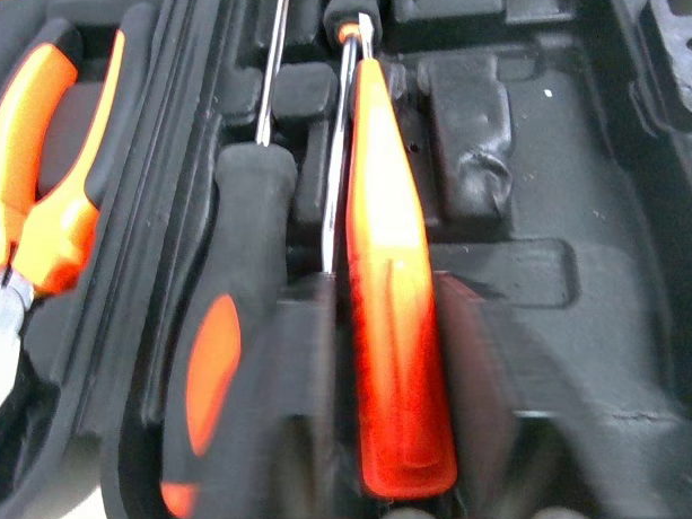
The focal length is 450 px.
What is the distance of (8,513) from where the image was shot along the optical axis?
8.9 centimetres

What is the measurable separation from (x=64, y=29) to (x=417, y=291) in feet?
0.55

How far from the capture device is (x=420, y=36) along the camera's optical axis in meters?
0.15

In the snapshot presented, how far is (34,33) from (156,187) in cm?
10.5

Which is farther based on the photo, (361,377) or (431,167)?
(431,167)

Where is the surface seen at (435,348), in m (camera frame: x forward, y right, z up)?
(0.082, 0.016, -0.016)

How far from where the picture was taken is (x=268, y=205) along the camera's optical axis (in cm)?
10.9

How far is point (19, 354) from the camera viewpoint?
113 millimetres

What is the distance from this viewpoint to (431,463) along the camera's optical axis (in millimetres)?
76

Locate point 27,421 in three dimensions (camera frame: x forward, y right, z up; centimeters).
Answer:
(11.4, -8.3, -4.2)

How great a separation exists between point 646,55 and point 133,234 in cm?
14.3

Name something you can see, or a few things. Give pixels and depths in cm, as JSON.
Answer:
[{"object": "open black tool case", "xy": [575, 332], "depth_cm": 10.9}]

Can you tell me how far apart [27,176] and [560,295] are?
0.16m

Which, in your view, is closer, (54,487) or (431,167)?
(54,487)

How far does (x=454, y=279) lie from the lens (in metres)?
0.09

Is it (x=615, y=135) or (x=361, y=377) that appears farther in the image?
(x=615, y=135)

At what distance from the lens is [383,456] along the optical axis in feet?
0.25

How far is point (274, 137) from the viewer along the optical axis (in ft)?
0.44
